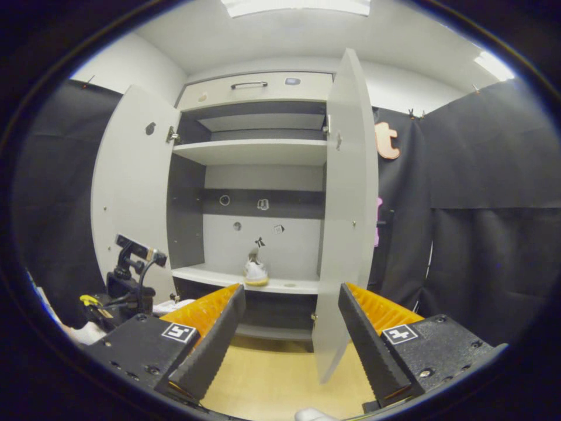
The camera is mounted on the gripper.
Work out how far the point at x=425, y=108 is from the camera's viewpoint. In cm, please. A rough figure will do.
approx. 90 centimeters

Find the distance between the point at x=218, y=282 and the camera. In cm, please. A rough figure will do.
approx. 49 centimeters

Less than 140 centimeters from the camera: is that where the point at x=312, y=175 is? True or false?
true

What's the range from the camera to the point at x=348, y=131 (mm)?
approx. 259 millimeters

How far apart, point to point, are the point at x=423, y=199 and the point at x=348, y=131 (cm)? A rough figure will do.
approx. 100 centimeters

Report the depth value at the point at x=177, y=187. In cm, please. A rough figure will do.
approx. 56 centimeters

